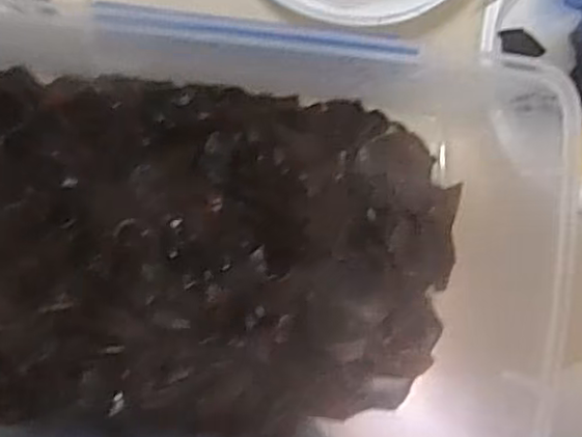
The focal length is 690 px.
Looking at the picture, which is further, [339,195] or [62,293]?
[339,195]

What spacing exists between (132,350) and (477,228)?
0.711 feet

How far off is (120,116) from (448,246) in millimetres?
201

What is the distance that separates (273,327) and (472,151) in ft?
0.535

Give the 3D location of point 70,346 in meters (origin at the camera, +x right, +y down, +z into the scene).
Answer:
(-0.107, 0.062, 0.321)

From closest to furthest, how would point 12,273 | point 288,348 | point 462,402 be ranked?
point 12,273, point 288,348, point 462,402

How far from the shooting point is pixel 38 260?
31.9 cm

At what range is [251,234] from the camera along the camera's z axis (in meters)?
0.357

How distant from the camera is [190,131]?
1.160 ft

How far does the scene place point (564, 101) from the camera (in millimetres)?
342

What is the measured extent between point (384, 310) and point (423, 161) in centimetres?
8.7

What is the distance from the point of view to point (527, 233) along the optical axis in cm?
41.7

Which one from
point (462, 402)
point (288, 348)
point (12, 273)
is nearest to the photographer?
point (12, 273)

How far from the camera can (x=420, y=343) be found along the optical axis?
1.340 ft

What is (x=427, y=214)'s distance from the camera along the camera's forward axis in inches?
16.04

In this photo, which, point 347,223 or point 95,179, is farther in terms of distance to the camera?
point 347,223

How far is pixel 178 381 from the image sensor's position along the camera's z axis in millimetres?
343

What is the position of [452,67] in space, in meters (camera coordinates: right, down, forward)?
(0.085, -0.080, 0.393)

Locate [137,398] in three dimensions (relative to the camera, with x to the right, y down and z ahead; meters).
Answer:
(-0.078, 0.091, 0.337)

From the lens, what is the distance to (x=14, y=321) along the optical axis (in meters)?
0.311

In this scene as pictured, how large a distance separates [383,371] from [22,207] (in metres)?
0.219

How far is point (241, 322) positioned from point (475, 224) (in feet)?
0.533
